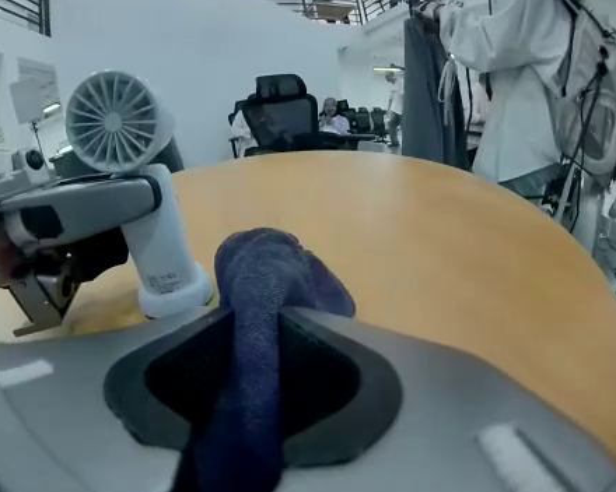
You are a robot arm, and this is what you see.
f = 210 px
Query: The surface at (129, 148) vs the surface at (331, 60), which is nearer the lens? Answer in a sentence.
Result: Looking at the surface at (129, 148) and the surface at (331, 60), the camera sits closer to the surface at (129, 148).
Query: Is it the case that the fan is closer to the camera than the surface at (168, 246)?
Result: yep
